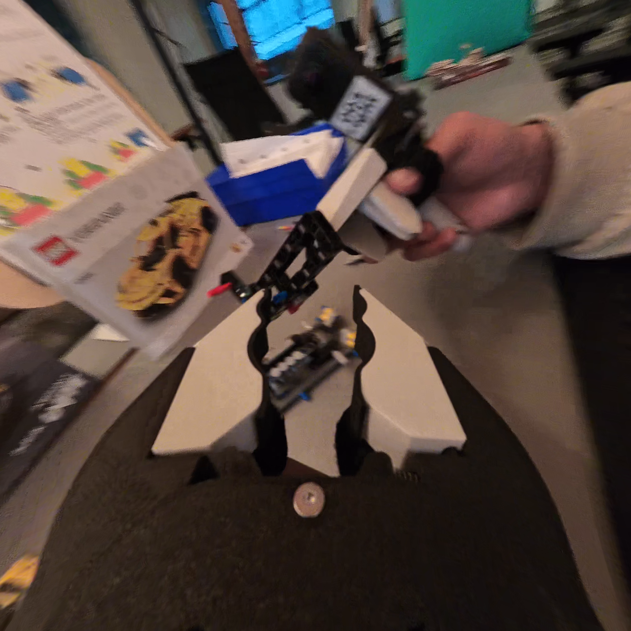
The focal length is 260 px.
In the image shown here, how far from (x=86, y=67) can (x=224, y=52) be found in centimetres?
118.5

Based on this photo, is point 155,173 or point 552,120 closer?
point 552,120

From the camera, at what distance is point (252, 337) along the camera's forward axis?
9.6 cm

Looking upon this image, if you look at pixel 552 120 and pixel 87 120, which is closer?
pixel 552 120

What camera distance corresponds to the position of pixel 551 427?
17.5cm

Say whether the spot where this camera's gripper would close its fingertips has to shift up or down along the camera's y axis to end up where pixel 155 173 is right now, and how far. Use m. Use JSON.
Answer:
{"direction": "up", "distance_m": 0.180}

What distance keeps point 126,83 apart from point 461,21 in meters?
4.342

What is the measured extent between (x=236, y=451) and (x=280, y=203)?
533mm

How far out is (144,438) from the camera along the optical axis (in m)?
0.064

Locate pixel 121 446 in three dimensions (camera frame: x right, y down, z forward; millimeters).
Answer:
(-45, 31, 62)

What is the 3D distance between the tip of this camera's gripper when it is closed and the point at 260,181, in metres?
0.432

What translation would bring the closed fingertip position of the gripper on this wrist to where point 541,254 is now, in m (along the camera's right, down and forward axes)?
(0.234, -0.049, 0.122)

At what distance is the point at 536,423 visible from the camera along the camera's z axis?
17.9cm

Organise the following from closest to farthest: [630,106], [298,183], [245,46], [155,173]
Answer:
[630,106], [155,173], [298,183], [245,46]

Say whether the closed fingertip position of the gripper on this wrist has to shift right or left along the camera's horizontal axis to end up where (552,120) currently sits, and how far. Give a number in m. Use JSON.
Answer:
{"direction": "right", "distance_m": 0.171}

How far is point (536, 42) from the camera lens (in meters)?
0.936

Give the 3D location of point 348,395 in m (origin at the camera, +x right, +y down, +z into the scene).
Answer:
(0.030, 0.072, 0.239)

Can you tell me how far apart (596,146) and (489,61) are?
0.974 meters

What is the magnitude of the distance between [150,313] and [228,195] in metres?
0.312

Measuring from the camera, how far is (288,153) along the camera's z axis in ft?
1.999

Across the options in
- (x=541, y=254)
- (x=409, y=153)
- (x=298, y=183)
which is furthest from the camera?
(x=298, y=183)

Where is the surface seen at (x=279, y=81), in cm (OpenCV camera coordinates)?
(-53.6, -349.4, 394.5)

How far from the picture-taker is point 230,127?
3.861 ft

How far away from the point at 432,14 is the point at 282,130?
73.5cm

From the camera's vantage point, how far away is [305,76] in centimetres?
19.9

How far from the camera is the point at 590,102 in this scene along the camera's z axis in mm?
198

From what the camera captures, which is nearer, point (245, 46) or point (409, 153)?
point (409, 153)
